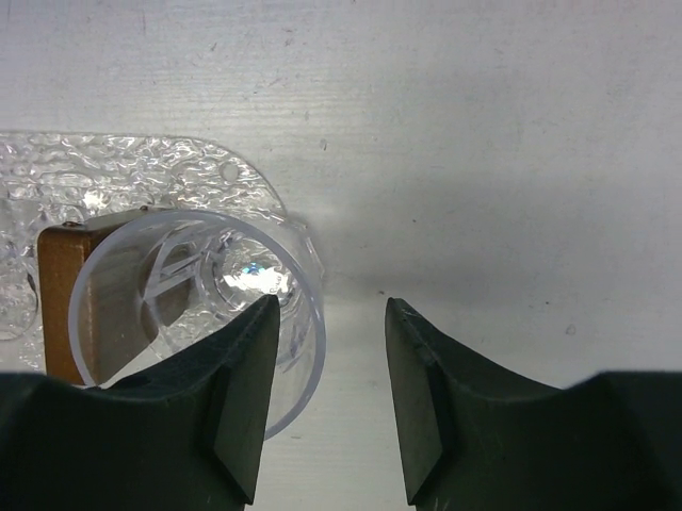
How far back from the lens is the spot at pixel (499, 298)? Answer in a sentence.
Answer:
From where the picture was taken, the spot at pixel (499, 298) is about 21.9 cm away.
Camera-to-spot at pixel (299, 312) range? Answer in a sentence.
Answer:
The z-distance from the camera to the spot at pixel (299, 312) is 22.5 cm.
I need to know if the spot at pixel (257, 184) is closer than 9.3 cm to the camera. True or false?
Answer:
False.
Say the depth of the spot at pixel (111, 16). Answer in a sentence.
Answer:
The camera is separated from the spot at pixel (111, 16) by 20.2 cm.
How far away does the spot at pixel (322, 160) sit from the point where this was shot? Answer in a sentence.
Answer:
Relative to the camera, the spot at pixel (322, 160) sits at a depth of 21.0 cm.
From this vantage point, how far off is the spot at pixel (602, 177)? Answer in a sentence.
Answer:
The spot at pixel (602, 177) has a depth from the camera of 20.3 cm.
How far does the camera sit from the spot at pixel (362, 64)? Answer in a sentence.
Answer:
In this image, the depth of the spot at pixel (362, 64) is roughly 20.0 cm.
